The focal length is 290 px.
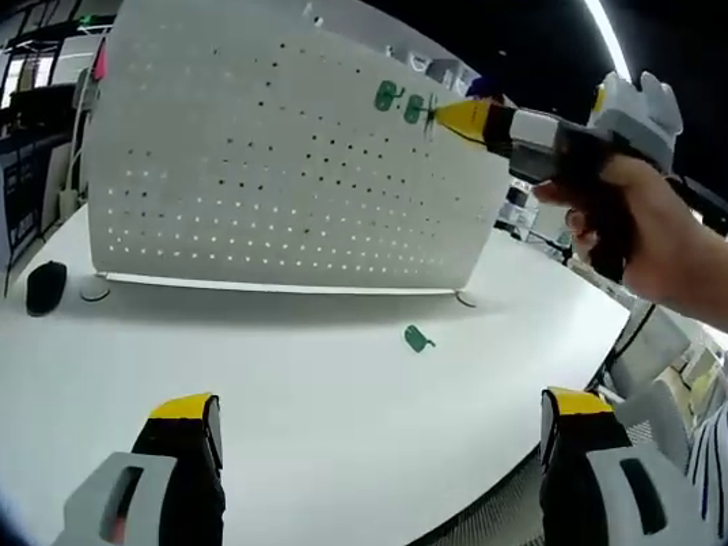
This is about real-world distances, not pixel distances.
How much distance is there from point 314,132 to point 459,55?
359.6 cm

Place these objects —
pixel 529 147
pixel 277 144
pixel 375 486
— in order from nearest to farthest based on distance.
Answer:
pixel 529 147 < pixel 375 486 < pixel 277 144

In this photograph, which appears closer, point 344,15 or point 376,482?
point 376,482

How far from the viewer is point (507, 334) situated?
1.713 ft

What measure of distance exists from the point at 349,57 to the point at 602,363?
2.737 ft

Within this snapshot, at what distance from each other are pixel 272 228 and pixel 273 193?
50 mm

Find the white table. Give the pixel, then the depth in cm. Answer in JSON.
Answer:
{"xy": [281, 389], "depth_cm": 27.3}

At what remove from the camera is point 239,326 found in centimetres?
33.3

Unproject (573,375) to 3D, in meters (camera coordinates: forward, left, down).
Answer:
(0.439, -0.417, 0.213)

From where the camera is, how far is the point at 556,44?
1.71 metres

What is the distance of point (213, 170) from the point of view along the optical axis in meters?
0.30

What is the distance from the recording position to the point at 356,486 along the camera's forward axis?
19.7 cm

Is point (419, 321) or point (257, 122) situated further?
point (419, 321)

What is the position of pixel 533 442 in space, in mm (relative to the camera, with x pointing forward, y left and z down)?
(276, -212, 221)

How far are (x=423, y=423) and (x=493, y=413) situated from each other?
0.360ft

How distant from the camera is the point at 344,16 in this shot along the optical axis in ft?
6.50

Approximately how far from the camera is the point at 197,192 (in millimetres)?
304

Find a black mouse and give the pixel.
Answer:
(42, 289)

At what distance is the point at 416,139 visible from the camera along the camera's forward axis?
39.4cm

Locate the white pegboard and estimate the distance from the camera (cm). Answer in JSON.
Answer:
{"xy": [254, 159], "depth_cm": 31.7}
